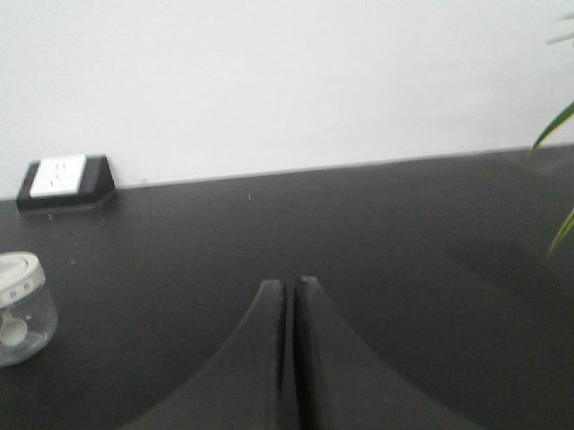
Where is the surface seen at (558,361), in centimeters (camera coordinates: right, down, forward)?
(21.4, 12.9, 35.3)

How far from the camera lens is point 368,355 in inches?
3.25

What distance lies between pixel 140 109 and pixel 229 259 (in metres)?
0.415

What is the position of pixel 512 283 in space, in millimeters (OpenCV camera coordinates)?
(228, 85, 453)

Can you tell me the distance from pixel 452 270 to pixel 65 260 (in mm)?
502

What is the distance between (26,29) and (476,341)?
84.0 centimetres

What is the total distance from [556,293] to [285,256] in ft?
0.953

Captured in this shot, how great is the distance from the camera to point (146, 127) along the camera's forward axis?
0.840 metres

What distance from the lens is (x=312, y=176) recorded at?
818 millimetres

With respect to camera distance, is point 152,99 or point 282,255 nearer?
point 282,255

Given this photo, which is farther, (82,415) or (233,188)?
(233,188)

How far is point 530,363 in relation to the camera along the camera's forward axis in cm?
35.3

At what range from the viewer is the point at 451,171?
2.525 ft

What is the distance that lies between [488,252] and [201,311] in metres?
0.333

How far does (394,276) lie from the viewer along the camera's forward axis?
0.486 meters

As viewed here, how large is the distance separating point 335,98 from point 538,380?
0.594 metres

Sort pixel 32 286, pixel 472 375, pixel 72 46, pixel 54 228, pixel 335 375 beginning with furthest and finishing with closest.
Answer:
pixel 72 46
pixel 54 228
pixel 32 286
pixel 472 375
pixel 335 375

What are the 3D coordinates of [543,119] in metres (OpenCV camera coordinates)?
(0.486, -0.156, 0.847)

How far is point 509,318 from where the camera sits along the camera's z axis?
0.405 metres

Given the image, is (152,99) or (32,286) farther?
(152,99)

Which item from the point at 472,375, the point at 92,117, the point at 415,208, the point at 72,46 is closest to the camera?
the point at 472,375

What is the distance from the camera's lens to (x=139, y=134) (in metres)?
0.845

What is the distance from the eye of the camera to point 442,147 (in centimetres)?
86.4
